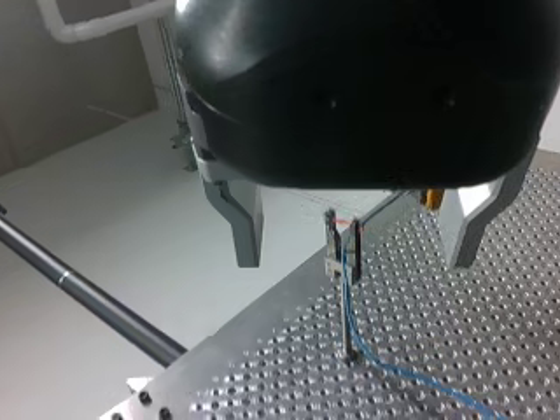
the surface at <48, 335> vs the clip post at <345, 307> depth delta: 113.1 centimetres
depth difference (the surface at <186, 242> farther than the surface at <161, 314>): 29.0 centimetres
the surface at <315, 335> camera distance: 54.7 centimetres
